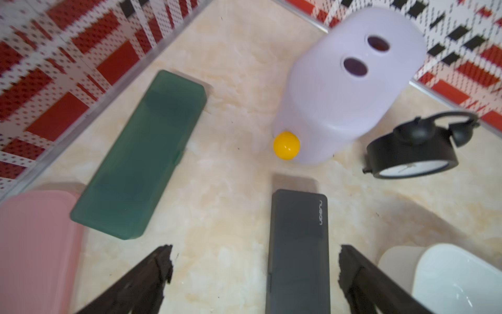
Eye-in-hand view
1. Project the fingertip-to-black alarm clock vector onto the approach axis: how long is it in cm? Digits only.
11.9
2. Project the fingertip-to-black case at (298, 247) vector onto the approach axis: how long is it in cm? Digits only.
7.5
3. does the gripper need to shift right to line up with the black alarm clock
Yep.
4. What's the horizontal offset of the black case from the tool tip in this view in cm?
right by 5.3
